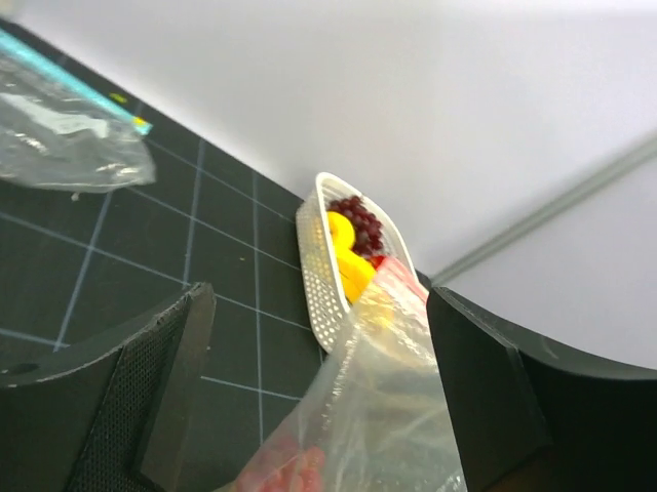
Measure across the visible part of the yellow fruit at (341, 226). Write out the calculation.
Actual span ≈ 6.2 cm
Edges: (338, 213), (347, 249)
Span in pixels = √((347 − 338)² + (249 − 213)²) = 37 px
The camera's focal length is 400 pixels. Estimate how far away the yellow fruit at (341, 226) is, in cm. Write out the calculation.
Depth = focal length × actual span / span in pixels = 400 × 6.2 / 37 = 67.0 cm
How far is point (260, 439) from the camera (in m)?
0.417
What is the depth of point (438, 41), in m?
0.625
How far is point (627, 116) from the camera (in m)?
0.788
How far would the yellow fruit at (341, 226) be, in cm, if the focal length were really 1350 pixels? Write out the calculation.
Depth = focal length × actual span / span in pixels = 1350 × 6.2 / 37 = 226.2 cm
